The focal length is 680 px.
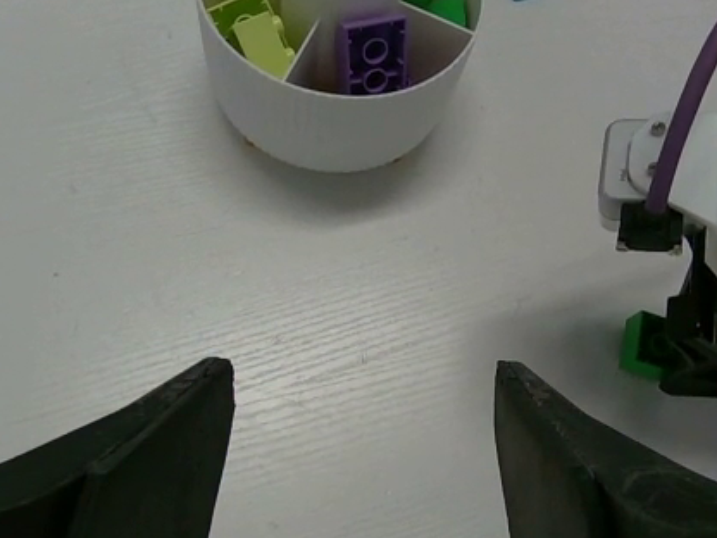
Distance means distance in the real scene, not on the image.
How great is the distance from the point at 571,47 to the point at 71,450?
0.47 m

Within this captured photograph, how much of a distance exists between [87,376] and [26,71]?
0.20m

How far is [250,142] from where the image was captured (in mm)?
387

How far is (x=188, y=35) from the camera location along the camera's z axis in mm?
442

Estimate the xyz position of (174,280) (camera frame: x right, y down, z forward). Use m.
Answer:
(-0.101, 0.007, 0.379)

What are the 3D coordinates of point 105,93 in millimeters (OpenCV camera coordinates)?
(-152, -106, 418)

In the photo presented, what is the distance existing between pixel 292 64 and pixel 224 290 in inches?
5.10

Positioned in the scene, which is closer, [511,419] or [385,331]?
[511,419]

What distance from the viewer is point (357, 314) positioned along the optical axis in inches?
15.11

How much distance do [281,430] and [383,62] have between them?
0.642 ft

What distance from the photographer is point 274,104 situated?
33.7 centimetres

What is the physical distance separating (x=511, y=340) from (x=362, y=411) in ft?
0.32

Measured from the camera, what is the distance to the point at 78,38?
0.43 m

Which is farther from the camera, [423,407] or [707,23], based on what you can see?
[707,23]

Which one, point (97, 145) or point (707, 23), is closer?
point (97, 145)

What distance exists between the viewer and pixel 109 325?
1.199 feet

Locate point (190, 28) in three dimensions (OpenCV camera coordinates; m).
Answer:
(-0.108, -0.154, 0.444)

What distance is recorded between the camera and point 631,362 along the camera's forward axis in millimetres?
374

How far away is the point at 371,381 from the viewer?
370mm

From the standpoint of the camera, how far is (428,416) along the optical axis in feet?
1.20

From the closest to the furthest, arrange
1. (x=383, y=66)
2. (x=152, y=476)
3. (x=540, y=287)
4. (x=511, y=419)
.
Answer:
(x=152, y=476), (x=511, y=419), (x=383, y=66), (x=540, y=287)

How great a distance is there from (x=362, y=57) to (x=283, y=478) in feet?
0.70

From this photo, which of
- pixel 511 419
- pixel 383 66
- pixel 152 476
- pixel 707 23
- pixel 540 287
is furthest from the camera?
pixel 707 23
